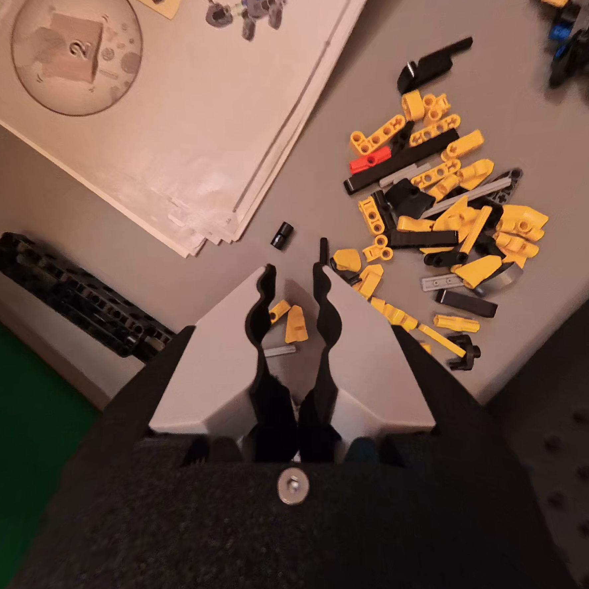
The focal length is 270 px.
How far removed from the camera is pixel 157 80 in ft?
0.556

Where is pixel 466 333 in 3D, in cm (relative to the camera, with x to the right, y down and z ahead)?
(10.8, 2.5, 16.5)

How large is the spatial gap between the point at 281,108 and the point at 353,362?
15.9cm

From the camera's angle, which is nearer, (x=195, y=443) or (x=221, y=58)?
(x=195, y=443)

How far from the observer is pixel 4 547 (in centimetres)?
9.5

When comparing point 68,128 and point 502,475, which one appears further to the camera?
point 68,128

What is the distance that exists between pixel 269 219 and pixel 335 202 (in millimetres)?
43

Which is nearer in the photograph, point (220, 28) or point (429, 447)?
point (429, 447)

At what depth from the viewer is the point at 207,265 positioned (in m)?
0.174

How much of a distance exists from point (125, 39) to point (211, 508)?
0.248 meters

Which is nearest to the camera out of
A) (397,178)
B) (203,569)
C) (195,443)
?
(203,569)

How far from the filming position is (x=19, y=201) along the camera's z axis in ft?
0.588

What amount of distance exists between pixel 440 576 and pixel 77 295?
204 millimetres

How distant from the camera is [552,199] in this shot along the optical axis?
0.160 meters

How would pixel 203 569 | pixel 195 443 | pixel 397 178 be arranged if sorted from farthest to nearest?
pixel 397 178 → pixel 195 443 → pixel 203 569

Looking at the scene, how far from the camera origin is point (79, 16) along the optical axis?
0.172 m

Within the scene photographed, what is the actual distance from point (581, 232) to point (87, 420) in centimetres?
32.2

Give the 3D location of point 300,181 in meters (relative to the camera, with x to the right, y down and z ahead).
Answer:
(0.004, -0.070, 0.169)

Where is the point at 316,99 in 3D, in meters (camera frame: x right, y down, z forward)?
(0.013, -0.115, 0.161)

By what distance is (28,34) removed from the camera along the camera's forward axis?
0.571 ft

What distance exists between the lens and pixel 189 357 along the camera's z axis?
0.082m

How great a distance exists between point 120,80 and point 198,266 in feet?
0.408

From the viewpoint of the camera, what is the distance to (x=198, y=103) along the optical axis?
168 mm
